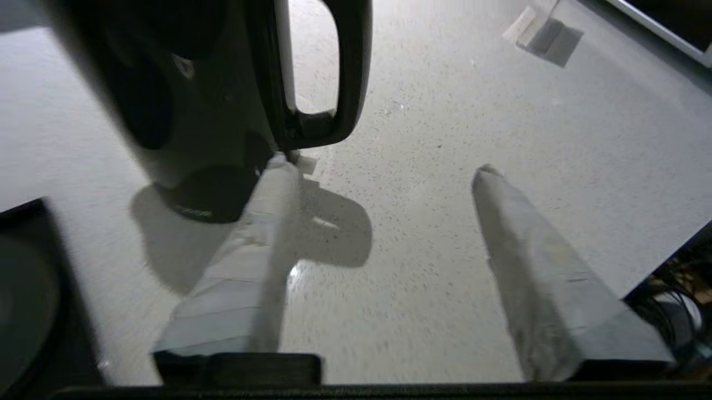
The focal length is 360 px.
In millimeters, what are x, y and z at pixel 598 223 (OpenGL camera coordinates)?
(246, -25, -356)

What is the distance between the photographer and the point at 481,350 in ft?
0.94

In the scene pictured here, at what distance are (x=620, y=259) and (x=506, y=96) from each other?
8.48 inches

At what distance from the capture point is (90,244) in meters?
0.28

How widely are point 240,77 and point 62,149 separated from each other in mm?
243

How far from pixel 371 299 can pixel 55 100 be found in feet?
1.18

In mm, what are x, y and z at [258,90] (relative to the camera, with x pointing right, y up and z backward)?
(-57, 63, -205)

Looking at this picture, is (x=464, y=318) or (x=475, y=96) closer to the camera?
(x=464, y=318)

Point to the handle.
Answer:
(347, 71)

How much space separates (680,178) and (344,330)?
42.3 centimetres

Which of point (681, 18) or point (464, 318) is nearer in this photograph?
point (464, 318)

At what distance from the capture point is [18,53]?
365mm

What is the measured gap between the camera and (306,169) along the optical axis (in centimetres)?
34.0

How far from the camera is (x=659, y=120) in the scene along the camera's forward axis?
44.3cm

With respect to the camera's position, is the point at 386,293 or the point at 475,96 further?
the point at 475,96

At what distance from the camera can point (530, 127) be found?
0.41 m

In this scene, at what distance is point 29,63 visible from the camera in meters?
0.36

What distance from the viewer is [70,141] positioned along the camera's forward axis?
32.3cm
